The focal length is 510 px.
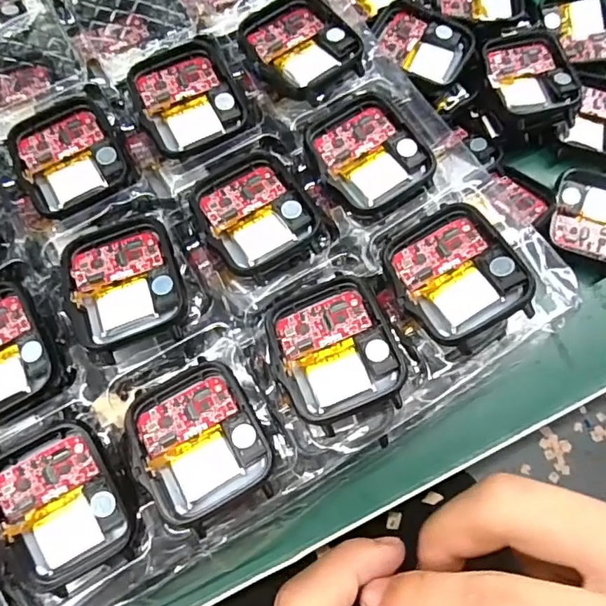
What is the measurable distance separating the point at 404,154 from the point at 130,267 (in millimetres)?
106

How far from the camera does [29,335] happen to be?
17.3 centimetres

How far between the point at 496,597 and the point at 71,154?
20.1 centimetres

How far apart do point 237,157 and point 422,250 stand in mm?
78

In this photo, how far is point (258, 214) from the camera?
7.33 inches

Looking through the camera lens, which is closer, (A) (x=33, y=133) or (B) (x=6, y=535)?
(B) (x=6, y=535)

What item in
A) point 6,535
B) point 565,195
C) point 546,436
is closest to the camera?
point 6,535

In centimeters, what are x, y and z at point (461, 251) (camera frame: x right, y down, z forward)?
(5.3, -1.7, 17.3)

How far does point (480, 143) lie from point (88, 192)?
16.9cm

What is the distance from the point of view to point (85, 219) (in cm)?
18.5

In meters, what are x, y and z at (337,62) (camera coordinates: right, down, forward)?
(0.013, -0.092, 0.198)

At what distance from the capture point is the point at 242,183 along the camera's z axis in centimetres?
19.0

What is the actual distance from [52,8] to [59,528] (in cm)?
20.8

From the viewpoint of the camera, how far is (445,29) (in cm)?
23.0

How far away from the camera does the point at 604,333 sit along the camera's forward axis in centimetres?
22.7

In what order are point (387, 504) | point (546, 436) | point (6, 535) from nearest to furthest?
point (6, 535), point (387, 504), point (546, 436)

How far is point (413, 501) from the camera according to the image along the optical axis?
0.21 m

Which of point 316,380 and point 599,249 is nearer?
point 316,380

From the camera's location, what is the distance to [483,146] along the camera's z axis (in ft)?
0.77

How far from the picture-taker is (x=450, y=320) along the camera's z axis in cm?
16.7

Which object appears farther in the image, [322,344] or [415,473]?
[415,473]

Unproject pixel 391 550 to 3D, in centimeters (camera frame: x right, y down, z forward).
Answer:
(3.0, 8.3, 17.3)

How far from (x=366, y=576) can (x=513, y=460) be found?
2.646 ft
